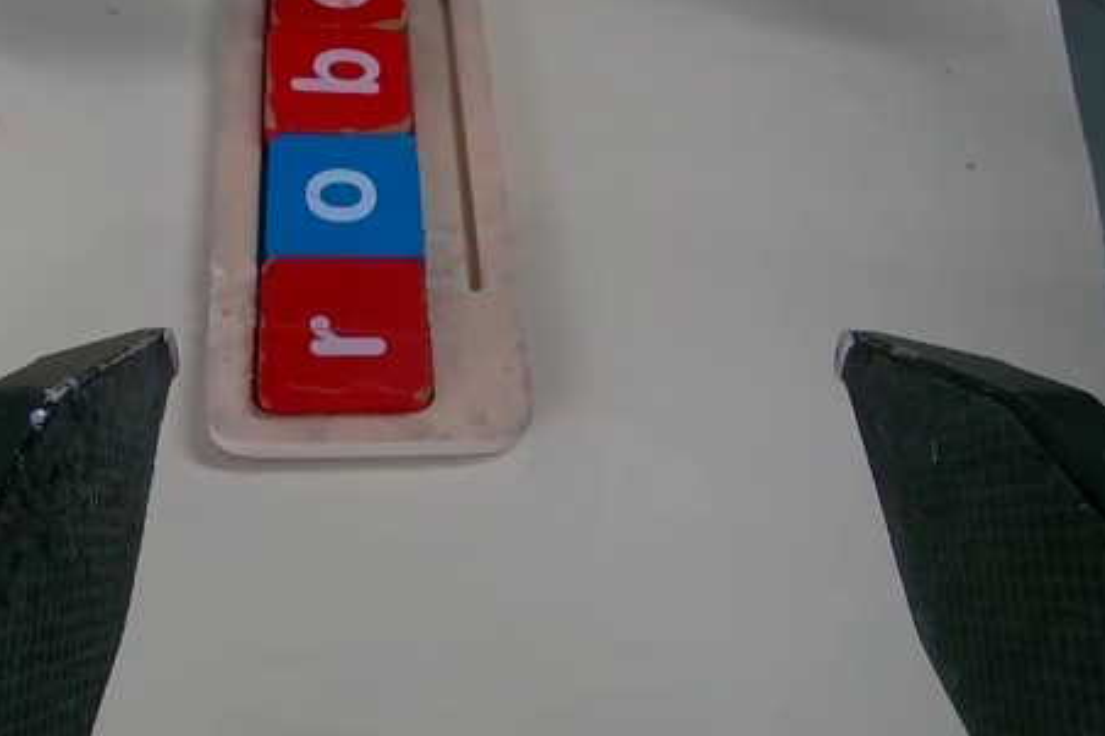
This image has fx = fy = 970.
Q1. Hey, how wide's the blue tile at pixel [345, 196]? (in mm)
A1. About 30 millimeters across.

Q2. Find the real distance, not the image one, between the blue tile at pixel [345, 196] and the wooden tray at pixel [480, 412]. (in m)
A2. It's about 0.05 meters.

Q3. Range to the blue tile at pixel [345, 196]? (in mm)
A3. The depth is 192 millimeters.

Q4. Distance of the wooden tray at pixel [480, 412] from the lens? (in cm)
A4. 18 centimeters or so.

